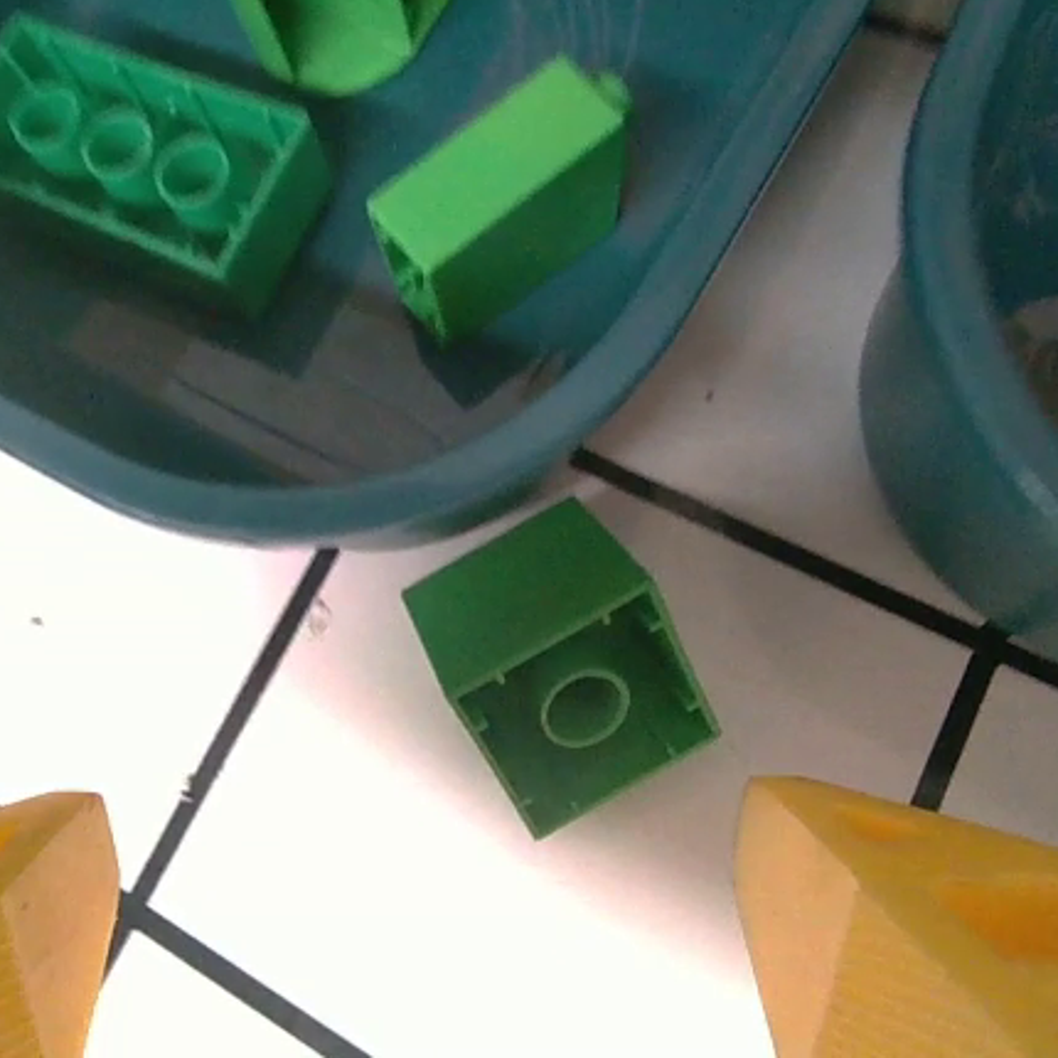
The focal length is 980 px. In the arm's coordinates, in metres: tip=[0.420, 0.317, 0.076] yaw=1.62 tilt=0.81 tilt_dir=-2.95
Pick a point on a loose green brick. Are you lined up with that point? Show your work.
Loose green brick: at (559, 665)
Where the gripper would land if lowered vertically: (475, 827)
Error right in the picture: about 0.015 m
Error up in the picture: about 0.021 m
Picture right, in the arm's axes = (cos(yaw), sin(yaw)) = (cos(1.62), sin(1.62)) = (-0.049, 0.999)
Picture up, in the arm's axes = (-sin(yaw), cos(yaw)) = (-0.999, -0.049)
Move = error right * picture right + error up * picture up = 0.015 * (-0.049, 0.999) + 0.021 * (-0.999, -0.049) = (-0.022, 0.014) m
New position = tip + move = (0.420, 0.317) + (-0.022, 0.014) = (0.398, 0.331) m
Distance to move = sqrt((-0.022)^2 + 0.014^2) = 0.026 m
Lined up (within 0.02 m)? 0.026 >= 0.02, so no
